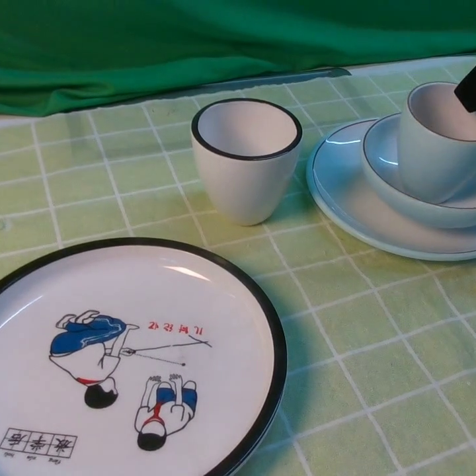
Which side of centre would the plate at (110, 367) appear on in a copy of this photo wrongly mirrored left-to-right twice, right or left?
left

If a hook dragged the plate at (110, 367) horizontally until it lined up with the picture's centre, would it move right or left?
right

